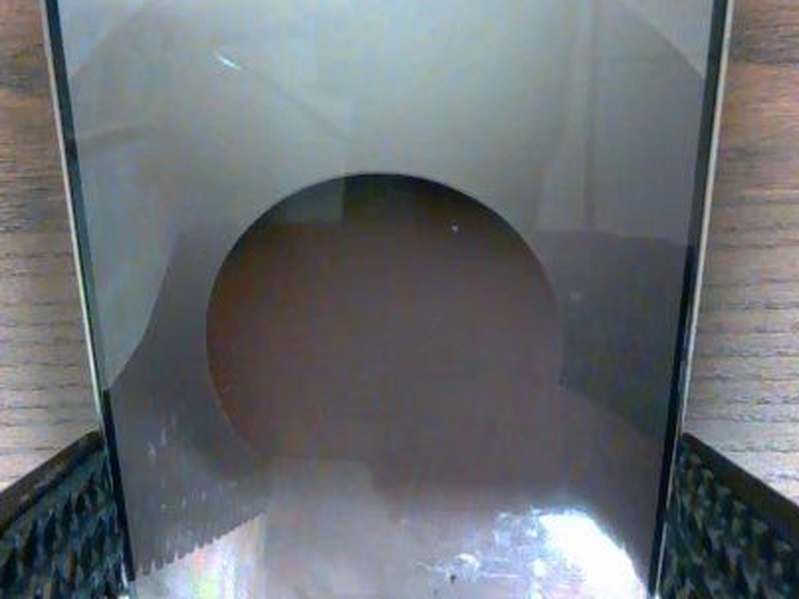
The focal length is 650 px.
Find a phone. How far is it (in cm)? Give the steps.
Location: (385, 100)
Opposite edges: (76, 252), (700, 252)
Size in pixels = 700 - 76 = 624 px
Actual size: about 7.9 cm
Depth = focal length * actual size / size in pixels = 650 * 7.9 / 624 = 8.2 cm
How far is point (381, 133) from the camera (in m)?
0.076
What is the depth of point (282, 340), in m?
0.084
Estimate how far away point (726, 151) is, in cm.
8.3
